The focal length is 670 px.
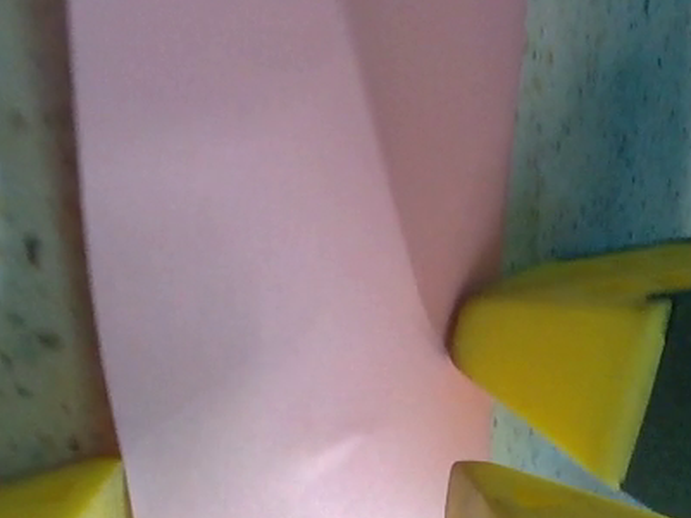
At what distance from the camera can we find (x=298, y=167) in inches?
4.14

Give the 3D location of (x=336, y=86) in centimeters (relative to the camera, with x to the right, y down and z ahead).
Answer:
(-0.2, -2.8, 10.8)

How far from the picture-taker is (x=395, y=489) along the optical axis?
14.2 cm

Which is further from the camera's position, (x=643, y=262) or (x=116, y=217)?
(x=643, y=262)

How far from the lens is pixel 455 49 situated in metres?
0.129

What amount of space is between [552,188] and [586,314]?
0.160 feet

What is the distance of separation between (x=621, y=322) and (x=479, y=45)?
5.9cm

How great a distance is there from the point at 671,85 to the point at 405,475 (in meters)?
0.144

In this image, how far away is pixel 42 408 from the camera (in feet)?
0.267

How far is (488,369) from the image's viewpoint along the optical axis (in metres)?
0.139

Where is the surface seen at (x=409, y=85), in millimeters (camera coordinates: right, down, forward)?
(11, -31, 121)

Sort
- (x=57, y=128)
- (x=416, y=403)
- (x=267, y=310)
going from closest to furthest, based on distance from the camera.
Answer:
(x=57, y=128) < (x=267, y=310) < (x=416, y=403)

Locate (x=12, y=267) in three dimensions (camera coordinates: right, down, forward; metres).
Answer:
(-0.039, 0.001, 0.075)

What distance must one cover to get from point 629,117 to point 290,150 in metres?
0.125

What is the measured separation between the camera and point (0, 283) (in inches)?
2.93

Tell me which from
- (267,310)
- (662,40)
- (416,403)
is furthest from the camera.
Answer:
(662,40)

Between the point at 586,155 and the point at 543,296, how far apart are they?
5.8 cm

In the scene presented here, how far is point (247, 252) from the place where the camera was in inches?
3.98

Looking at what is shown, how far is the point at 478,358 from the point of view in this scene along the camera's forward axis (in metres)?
0.140

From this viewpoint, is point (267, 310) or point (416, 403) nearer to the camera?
point (267, 310)

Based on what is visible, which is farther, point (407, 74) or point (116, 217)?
point (407, 74)

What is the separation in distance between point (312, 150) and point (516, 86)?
6.1 cm

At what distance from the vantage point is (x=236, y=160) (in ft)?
0.315
